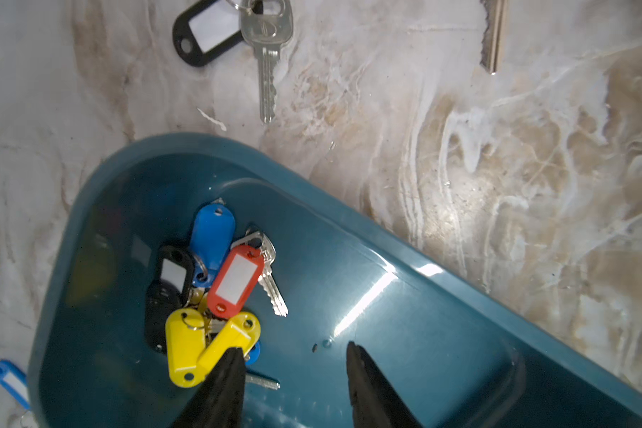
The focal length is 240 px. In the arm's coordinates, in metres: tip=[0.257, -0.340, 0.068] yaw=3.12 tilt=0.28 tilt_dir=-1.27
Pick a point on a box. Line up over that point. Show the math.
Box: pixel (422, 315)
Going straight down, the gripper lands at: (305, 293)
Offset right in the picture ~ 0.069 m
Offset up in the picture ~ -0.011 m
Picture right, in the arm's axes = (cos(yaw), sin(yaw)) = (cos(3.12), sin(3.12)) = (-1.000, 0.022)
Picture up, in the arm's axes = (-sin(yaw), cos(yaw)) = (-0.022, -1.000)
Move = offset right * picture right + offset up * picture up = 0.069 * (-1.000, 0.022) + (-0.011) * (-0.022, -1.000) = (-0.069, 0.013) m
Target = tip + move = (0.257, -0.340) + (-0.069, 0.013) = (0.188, -0.327) m
Length of the move = sqrt((-0.069)**2 + 0.013**2) = 0.070 m
Lined up already (within 0.02 m)? 0.070 >= 0.02, so no
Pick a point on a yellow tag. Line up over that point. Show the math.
Yellow tag: pixel (232, 333)
Going straight down, the gripper lands at: (305, 293)
Offset right in the picture ~ -0.044 m
Offset up in the picture ~ -0.023 m
Picture right, in the arm's axes = (cos(yaw), sin(yaw)) = (cos(3.12), sin(3.12)) = (-1.000, 0.022)
Picture up, in the arm's axes = (-sin(yaw), cos(yaw)) = (-0.022, -1.000)
Move = offset right * picture right + offset up * picture up = -0.044 * (-1.000, 0.022) + (-0.023) * (-0.022, -1.000) = (0.045, 0.022) m
Target = tip + move = (0.257, -0.340) + (0.045, 0.022) = (0.302, -0.318) m
Length of the move = sqrt(0.045**2 + 0.022**2) = 0.050 m
Lined up already (within 0.02 m)? 0.050 >= 0.02, so no
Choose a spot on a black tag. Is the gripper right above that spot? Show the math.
Black tag: pixel (205, 34)
Going straight down, the gripper lands at: (305, 293)
Offset right in the picture ~ -0.049 m
Offset up in the picture ~ 0.131 m
Picture right, in the arm's axes = (cos(yaw), sin(yaw)) = (cos(3.12), sin(3.12)) = (-1.000, 0.022)
Picture up, in the arm's axes = (-sin(yaw), cos(yaw)) = (-0.022, -1.000)
Move = offset right * picture right + offset up * picture up = -0.049 * (-1.000, 0.022) + 0.131 * (-0.022, -1.000) = (0.046, -0.132) m
Target = tip + move = (0.257, -0.340) + (0.046, -0.132) = (0.303, -0.472) m
Length of the move = sqrt(0.046**2 + (-0.132)**2) = 0.140 m
Lined up (within 0.02 m)? 0.140 >= 0.02, so no
